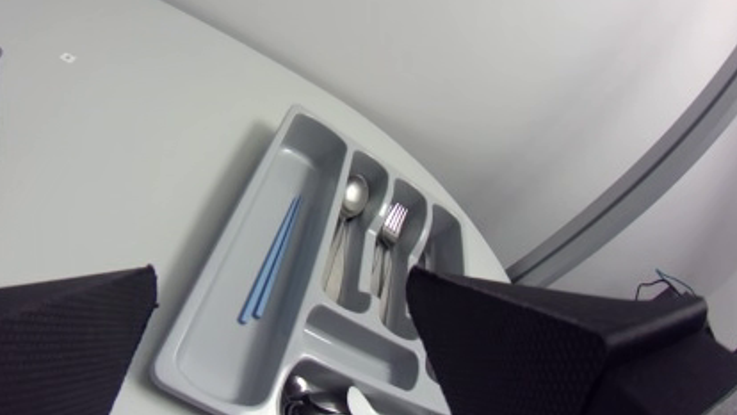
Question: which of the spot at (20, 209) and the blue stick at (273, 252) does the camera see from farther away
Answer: The blue stick at (273, 252)

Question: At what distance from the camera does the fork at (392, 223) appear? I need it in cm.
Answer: 53.0 cm

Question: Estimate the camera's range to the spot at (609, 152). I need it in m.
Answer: 0.795 m

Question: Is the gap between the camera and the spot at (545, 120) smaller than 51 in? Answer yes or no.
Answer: Yes

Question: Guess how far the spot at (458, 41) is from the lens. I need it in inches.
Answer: 25.3 in

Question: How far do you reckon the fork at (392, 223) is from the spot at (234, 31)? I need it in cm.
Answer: 41.9 cm

